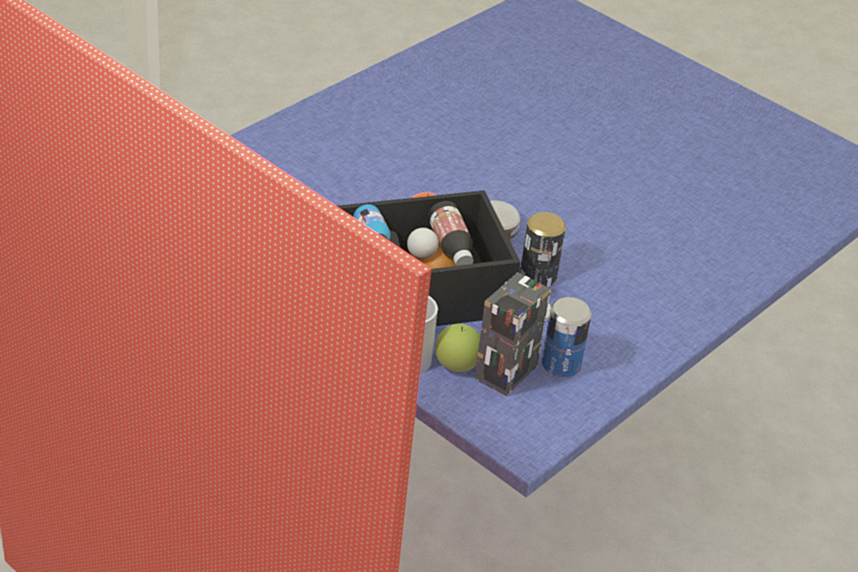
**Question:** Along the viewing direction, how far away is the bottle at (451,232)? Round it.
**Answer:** roughly 2.6m

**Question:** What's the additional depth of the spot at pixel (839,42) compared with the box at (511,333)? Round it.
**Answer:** roughly 2.6m

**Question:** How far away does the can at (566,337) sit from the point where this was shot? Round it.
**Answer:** roughly 2.5m

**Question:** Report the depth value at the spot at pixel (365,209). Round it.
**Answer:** roughly 2.7m

